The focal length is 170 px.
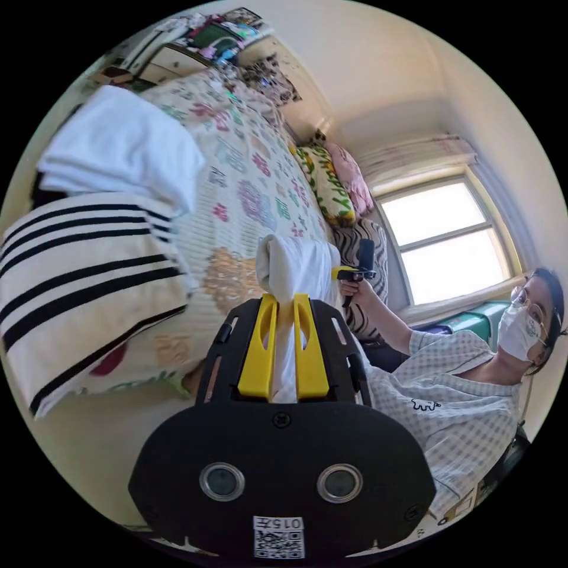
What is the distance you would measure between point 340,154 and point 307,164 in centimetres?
50.4

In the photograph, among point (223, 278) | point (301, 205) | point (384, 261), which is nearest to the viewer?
point (223, 278)

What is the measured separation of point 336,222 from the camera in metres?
1.572

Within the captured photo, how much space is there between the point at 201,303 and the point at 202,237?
145 mm

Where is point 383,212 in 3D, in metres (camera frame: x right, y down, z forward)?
(1.260, -1.009, 1.776)

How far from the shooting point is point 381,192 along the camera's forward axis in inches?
72.40

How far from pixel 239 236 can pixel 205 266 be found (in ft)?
0.506

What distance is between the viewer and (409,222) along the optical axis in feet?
5.577

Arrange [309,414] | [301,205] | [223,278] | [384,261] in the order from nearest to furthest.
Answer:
[309,414] < [223,278] < [301,205] < [384,261]

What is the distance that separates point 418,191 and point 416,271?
118.6 centimetres

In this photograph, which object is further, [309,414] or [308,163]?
[308,163]

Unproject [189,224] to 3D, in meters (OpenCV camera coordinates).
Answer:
(-0.202, -0.140, 0.300)

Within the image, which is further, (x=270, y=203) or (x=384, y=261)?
(x=384, y=261)

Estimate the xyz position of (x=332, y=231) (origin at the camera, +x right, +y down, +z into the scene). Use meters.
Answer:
(0.507, -0.634, 1.656)

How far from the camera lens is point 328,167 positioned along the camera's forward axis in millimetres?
1420

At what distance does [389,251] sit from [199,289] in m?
1.940

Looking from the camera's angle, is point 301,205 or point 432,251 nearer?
point 301,205

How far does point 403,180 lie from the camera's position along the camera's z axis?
1.559m

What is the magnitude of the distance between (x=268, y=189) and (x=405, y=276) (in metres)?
1.706

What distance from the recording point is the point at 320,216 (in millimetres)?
1357

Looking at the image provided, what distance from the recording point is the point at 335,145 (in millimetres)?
1462

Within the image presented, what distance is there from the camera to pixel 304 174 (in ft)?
4.407

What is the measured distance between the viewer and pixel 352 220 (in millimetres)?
1532
